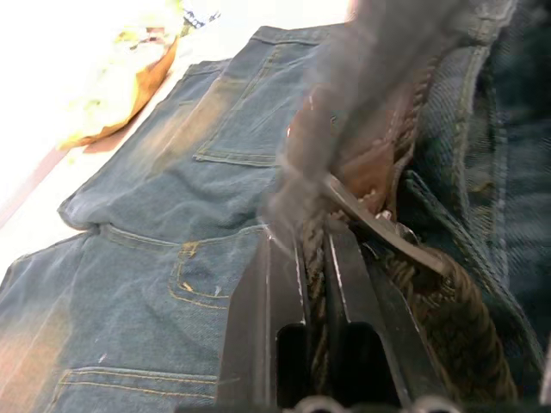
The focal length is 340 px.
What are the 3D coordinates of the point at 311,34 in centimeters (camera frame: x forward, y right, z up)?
(31.0, 3.3, 15.7)

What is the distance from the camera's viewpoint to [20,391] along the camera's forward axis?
21.9 centimetres

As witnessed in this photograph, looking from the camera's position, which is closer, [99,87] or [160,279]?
[160,279]

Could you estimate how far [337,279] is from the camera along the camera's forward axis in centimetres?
6.7

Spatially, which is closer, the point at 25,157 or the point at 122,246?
the point at 122,246

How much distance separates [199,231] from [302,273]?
0.155m

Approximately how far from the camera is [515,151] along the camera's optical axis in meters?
0.114

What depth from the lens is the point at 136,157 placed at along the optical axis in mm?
368

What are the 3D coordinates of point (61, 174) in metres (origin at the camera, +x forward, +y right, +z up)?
(0.526, -0.335, 0.048)

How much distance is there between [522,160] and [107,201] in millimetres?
315

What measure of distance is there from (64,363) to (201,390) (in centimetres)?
12.4

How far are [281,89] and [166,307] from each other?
0.621ft

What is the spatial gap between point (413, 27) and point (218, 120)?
0.235 meters

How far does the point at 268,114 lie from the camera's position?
267mm

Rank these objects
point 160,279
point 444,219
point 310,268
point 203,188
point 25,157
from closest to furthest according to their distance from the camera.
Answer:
point 310,268, point 444,219, point 160,279, point 203,188, point 25,157

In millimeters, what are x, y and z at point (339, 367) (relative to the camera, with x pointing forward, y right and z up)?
(62, 12, -30)

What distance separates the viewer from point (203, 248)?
201 mm

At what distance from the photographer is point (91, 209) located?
0.317 meters

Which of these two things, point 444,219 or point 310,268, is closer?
point 310,268

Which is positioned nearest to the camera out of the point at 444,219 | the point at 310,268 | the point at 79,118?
the point at 310,268

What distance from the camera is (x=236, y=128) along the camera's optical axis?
0.921ft

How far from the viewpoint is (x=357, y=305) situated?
2.43 inches

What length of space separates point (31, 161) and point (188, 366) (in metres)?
0.615
